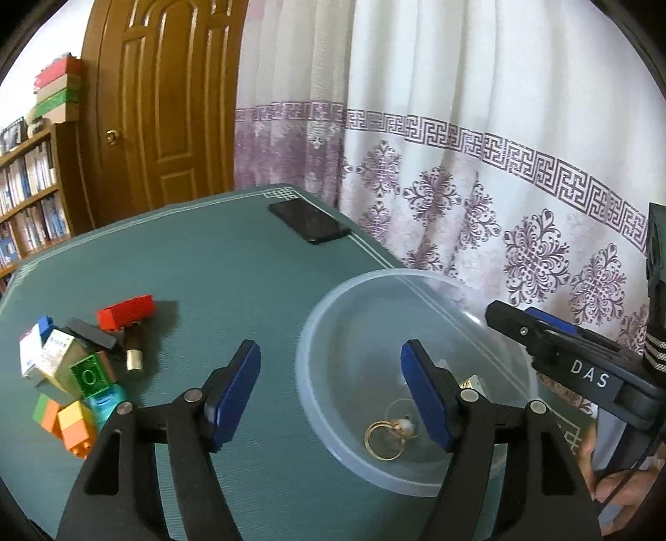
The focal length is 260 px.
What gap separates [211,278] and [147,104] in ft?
3.718

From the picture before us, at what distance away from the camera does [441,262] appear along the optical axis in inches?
21.02

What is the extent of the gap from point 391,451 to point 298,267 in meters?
0.245

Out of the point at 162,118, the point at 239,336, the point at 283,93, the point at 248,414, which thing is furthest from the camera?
the point at 162,118

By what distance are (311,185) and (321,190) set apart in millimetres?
27

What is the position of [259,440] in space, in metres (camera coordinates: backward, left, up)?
(-0.160, 0.052, -0.122)

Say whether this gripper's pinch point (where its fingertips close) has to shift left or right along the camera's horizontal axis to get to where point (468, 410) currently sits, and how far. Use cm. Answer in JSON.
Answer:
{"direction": "right", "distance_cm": 4.4}

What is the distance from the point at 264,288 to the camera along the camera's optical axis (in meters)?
0.297

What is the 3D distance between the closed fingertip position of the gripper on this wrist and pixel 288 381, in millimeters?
98

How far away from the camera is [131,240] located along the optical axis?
14.23 inches

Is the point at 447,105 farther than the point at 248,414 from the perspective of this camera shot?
Yes

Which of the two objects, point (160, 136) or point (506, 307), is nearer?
point (506, 307)

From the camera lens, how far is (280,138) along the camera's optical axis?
546mm

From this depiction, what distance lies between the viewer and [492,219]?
0.339m

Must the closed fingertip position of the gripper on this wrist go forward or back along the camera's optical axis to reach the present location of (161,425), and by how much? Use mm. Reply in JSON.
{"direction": "back", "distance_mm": 70}

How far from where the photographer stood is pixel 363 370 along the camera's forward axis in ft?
0.722

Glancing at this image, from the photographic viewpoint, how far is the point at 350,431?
169mm

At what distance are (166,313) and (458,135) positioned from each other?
541 mm

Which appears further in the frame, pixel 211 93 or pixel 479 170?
pixel 211 93

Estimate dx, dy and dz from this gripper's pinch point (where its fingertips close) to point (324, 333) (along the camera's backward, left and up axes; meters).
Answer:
(-0.092, 0.004, -0.014)

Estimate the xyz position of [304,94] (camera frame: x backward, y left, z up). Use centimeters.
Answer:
(-47.9, 5.7, 42.3)

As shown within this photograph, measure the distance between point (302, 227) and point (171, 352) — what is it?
10.81 inches

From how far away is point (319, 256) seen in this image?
359 mm

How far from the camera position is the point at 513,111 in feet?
0.786

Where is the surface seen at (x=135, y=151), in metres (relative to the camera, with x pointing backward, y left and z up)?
(-0.833, 0.908, 0.595)

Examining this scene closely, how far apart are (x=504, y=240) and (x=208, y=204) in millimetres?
563

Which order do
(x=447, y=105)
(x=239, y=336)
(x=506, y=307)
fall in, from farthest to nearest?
(x=447, y=105) > (x=239, y=336) > (x=506, y=307)
